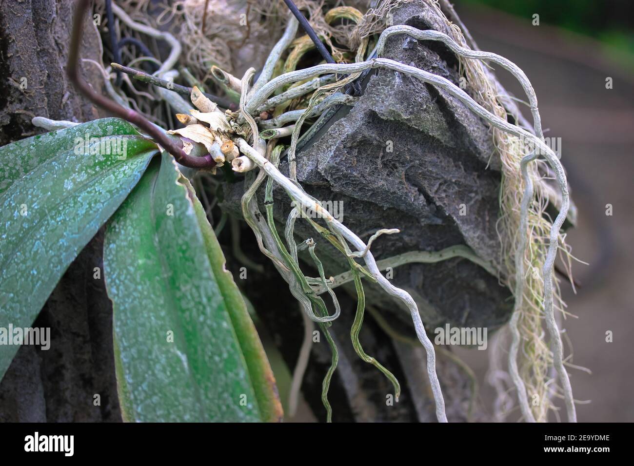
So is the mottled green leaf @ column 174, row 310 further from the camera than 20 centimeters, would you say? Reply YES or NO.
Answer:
YES
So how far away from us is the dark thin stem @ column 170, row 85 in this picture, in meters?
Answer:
0.441 meters
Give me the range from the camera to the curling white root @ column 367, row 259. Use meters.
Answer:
0.386 meters
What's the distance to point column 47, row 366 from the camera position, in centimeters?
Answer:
48.0 centimeters
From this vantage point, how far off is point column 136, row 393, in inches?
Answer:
14.3 inches
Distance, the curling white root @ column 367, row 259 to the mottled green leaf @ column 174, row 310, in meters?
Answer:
0.110 meters
